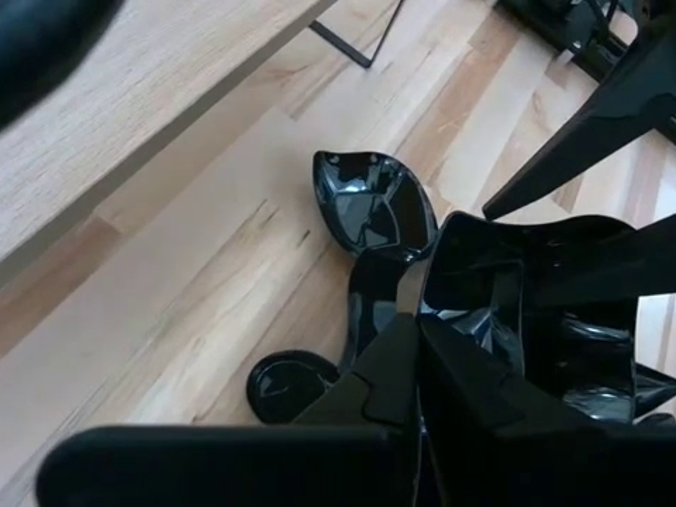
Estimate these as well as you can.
> How far away from the viewer does the spot at (196, 176) sit? I need it in meters.
Maybe 0.312m.
> how far the spot at (110, 459) from the spot at (613, 195)
I need it in meters.
I get 0.511m.
> Is distance camera to the spot at (196, 299) smaller than 0.1m?
Nope
> how far away is the spot at (613, 195) from the camera in this shot
I need it in meters.
Roughly 0.443m.
> Tell me the distance between the camera and the spot at (110, 459). I need it in meters.
Roughly 0.037m.
> For my depth test, please say which of the spot at (17, 247) and the spot at (268, 180) is the farther object.
The spot at (268, 180) is further away.
> I'm checking: the spot at (296, 248) further than 0.4m from the camera?
Nope
